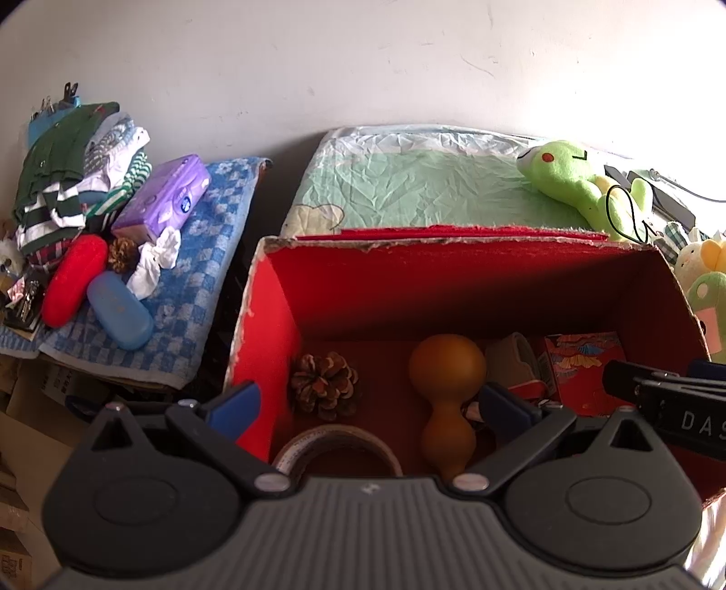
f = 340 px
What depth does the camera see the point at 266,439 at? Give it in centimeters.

The depth is 19.4 cm.

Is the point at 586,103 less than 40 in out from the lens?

Yes

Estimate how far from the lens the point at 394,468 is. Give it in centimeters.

Roughly 19.0 cm.

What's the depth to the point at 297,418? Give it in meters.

It's about 0.254 m away.

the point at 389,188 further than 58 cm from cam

No

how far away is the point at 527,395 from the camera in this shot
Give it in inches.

It's roughly 9.0 in from the lens.

